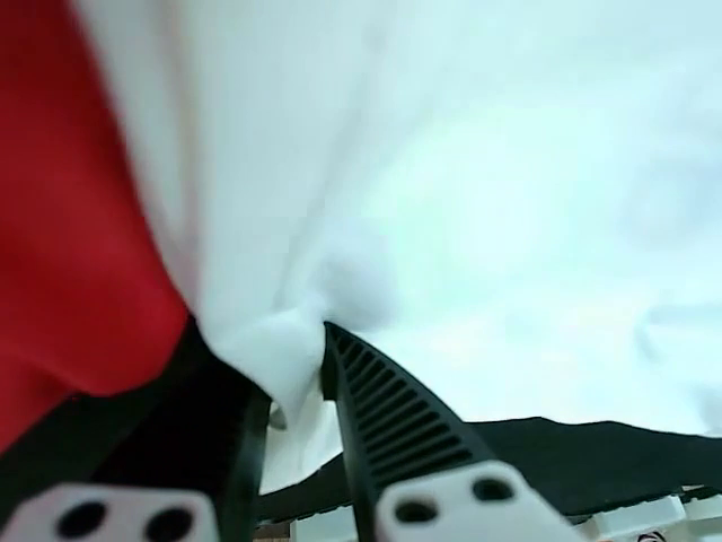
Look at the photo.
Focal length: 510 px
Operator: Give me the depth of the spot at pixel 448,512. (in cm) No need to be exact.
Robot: Estimated at 10 centimetres.
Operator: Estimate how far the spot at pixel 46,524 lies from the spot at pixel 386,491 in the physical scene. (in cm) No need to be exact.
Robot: It's about 6 centimetres.
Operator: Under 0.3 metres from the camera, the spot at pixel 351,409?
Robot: yes
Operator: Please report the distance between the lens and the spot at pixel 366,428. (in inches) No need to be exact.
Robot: That's 5 inches.
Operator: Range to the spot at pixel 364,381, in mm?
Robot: I'd estimate 138 millimetres.
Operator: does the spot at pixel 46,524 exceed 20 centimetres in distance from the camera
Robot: no
